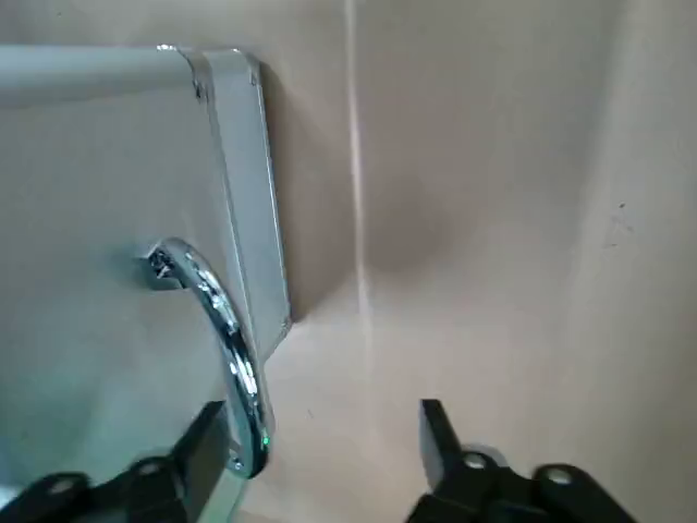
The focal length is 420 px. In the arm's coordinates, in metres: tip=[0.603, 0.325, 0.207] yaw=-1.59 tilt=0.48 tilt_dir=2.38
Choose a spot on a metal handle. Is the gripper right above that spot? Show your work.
Metal handle: at (178, 266)
Going straight down, the gripper lands at: (426, 223)
Gap right in the image ≈ -0.082 m
Gap up in the image ≈ 0.034 m (measured parallel to the ground, though from here the point appears below the landing spot)
Image right, in the arm's axes = (cos(yaw), sin(yaw)) = (cos(-1.59), sin(-1.59)) = (-0.019, -1.000)
Image up, in the arm's axes = (-sin(yaw), cos(yaw)) = (1.000, -0.019)
Move = gap right × image right + gap up × image up = -0.082 × (-0.019, -1.000) + 0.034 × (1.000, -0.019) = (0.036, 0.081) m
New position = tip + move = (0.603, 0.325) + (0.036, 0.081) = (0.639, 0.406) m
Length of the move = √(0.036² + 0.081²) = 0.089 m
Lined up (within 0.02 m)? 0.089 ≥ 0.02, so no
